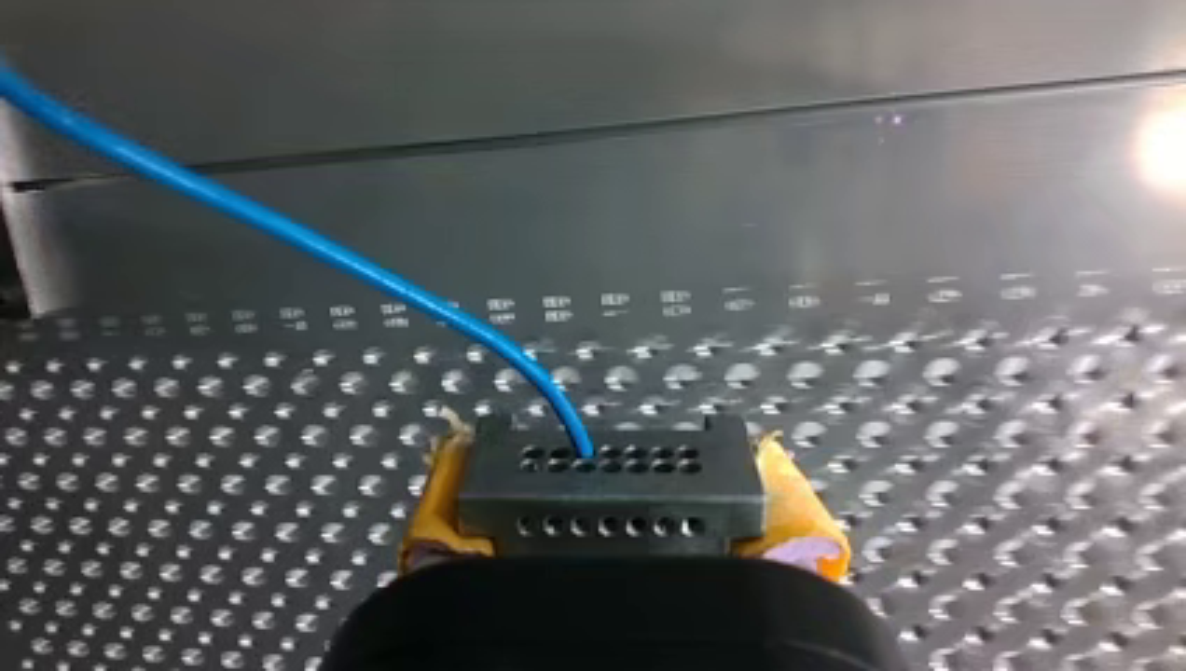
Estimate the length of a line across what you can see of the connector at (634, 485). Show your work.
Physical size ~ 4.1 cm
Endpoints: (460, 485), (759, 485)
Size in pixels = 759 - 460 = 299 px
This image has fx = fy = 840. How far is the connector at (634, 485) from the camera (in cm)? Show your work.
Depth = focal length * physical size / size in pixels = 840 * 4.1 / 299 = 11.5 cm
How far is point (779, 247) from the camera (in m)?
0.259
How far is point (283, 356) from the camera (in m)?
0.312
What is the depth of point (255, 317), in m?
0.309
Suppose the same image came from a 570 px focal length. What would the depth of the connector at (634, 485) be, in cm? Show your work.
Depth = focal length * physical size / size in pixels = 570 * 4.1 / 299 = 7.8 cm
